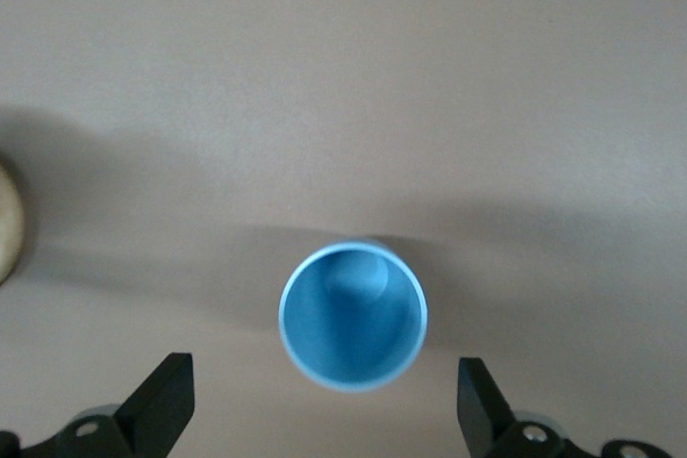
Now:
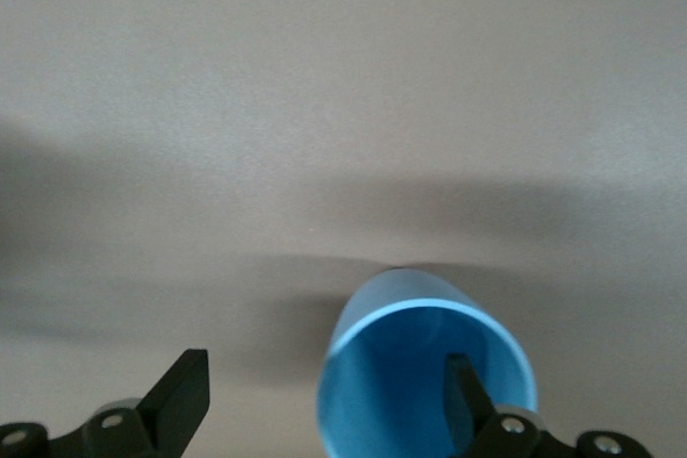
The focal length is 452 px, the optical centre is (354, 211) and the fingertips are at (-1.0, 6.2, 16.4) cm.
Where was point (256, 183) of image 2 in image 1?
[248, 170]
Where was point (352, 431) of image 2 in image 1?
[308, 342]
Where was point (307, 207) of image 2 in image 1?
[287, 190]
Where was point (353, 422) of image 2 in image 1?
[310, 337]
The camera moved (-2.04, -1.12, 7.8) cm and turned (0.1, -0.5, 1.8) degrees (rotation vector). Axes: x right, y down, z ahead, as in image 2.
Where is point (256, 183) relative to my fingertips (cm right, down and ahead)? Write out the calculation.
Match in image 1: (248, 170)
Lens distortion: small
With the camera's turn undone = (248, 170) rotated by (-0.1, 0.5, -1.8) degrees = (251, 174)
Parallax in y = 174 - 183 = -9 px, too small to triangulate
Estimated depth ≈ 25.4 cm
Right of the camera = (x - centre x) * depth / focal length = (256 - 354) * 25.4 / 452 = -5.5 cm
Down from the camera = (y - centre y) * depth / focal length = (183 - 211) * 25.4 / 452 = -1.6 cm
From the fingertips = (right, down, depth) - fingertips = (-5.5, -1.6, 25.4) - (-1.0, 6.2, 16.4) = (-4.5, -7.8, 9.0) cm
Is that point where the fingertips would close? no
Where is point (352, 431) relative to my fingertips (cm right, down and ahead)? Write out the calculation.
Match in image 1: (308, 342)
Lens distortion: small
With the camera's turn undone = (308, 342) rotated by (-0.1, 0.5, -1.8) degrees = (316, 344)
Parallax in y = 344 - 431 = -87 px
Pixels from centre = 344 - 211 = 133 px
Depth = (focal length * move down - pixels from centre * move ahead) / parallax = (452 * (-1.12) - 133 * 7.8) / (-87) = (-506.24 - 1037.4) / (-87) = -1543.64 / (-87) = 17.7 cm
Right of the camera = (x - centre x) * depth / focal length = (352 - 354) * 17.7 / 452 = -0.1 cm
Down from the camera = (y - centre y) * depth / focal length = (431 - 211) * 17.7 / 452 = 8.6 cm
From the fingertips = (right, down, depth) - fingertips = (-0.1, 8.6, 17.7) - (-1.0, 6.2, 16.4) = (0.9, 2.4, 1.3) cm
Is that point where the fingertips would close? no
